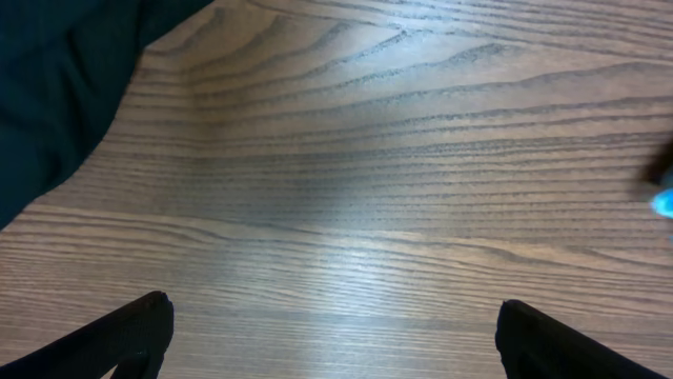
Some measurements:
The arm's lateral step to align the jaws with the black garment located at 74,41 is 12.1 cm left.
Looking through the wrist camera, the vertical separation between the gripper's forward line and the black garment located at 74,41 is 6.5 cm up.
Along the tool axis, the black garment located at 74,41 sits beyond the tool tip by 9.9 cm.
